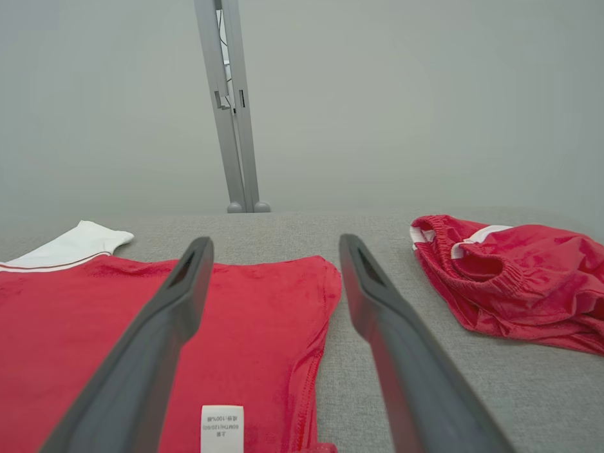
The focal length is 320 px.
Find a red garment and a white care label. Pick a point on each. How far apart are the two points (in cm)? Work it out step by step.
Red garment: pixel (527, 279), depth ≈ 23.0 cm
White care label: pixel (221, 429), depth ≈ 19.1 cm
Offset across the image ≈ 23.5 cm
Depth offset = 23.0 - 19.1 = 3.9 cm
Total distance = sqrt(offset across the image^2 + depth offset^2) = sqrt(23.5^2 + 3.9^2) = 23.8 cm
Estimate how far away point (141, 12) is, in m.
0.609
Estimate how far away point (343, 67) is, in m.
0.611
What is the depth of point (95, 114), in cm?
73.0
